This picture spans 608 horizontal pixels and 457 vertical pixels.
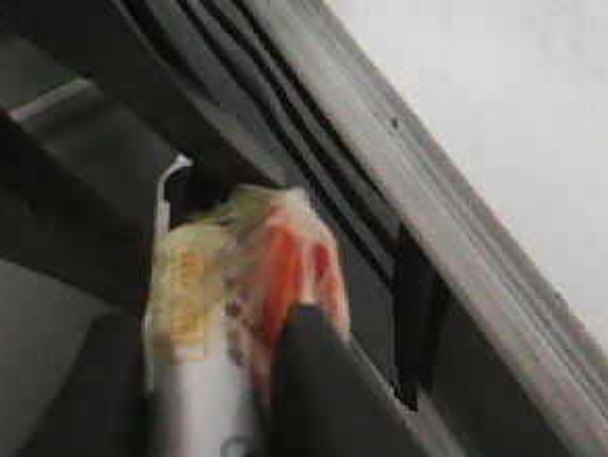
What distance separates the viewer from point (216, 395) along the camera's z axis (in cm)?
10.7

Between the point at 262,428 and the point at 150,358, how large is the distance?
2.1cm

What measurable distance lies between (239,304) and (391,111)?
0.497ft

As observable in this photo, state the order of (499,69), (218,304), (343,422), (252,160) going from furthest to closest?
(499,69) > (252,160) > (218,304) > (343,422)

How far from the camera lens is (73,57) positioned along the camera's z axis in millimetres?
155

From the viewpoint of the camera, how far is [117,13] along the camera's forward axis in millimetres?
155

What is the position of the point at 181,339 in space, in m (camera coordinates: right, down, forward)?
(-0.014, 0.013, 0.118)

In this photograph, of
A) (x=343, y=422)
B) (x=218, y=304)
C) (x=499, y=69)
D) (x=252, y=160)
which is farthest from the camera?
(x=499, y=69)

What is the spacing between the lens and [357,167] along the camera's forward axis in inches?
11.04

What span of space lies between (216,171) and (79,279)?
0.097 ft

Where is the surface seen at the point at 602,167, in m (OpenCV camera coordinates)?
(0.064, -0.014, 0.230)

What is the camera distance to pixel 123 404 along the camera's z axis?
9.1 cm

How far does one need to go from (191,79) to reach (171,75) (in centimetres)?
1.1

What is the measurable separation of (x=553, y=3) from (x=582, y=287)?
6.4 centimetres

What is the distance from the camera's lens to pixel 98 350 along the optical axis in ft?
0.330

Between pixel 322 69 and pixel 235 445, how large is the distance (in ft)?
0.641

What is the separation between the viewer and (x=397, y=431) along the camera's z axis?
8.8cm

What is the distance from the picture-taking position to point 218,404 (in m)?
0.106

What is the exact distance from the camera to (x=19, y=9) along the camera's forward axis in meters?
0.152

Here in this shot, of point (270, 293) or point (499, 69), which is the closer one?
point (270, 293)

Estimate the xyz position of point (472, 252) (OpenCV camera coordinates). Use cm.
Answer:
(4.0, 0.5, 25.2)

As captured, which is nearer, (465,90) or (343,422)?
(343,422)

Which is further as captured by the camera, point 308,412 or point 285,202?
point 285,202
